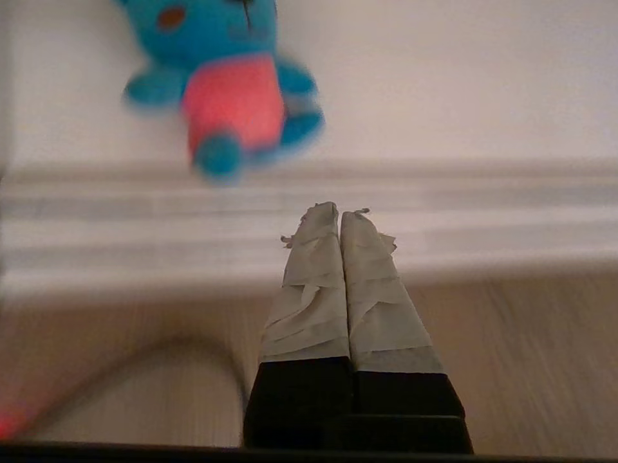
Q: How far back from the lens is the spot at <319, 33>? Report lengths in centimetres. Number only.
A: 39.4
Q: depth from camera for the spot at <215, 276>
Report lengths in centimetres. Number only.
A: 37.7
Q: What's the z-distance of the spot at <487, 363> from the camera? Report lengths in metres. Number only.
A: 0.518
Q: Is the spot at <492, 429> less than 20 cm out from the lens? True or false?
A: false
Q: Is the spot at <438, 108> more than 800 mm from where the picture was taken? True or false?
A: false
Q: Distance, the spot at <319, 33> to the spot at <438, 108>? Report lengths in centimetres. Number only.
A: 13.8
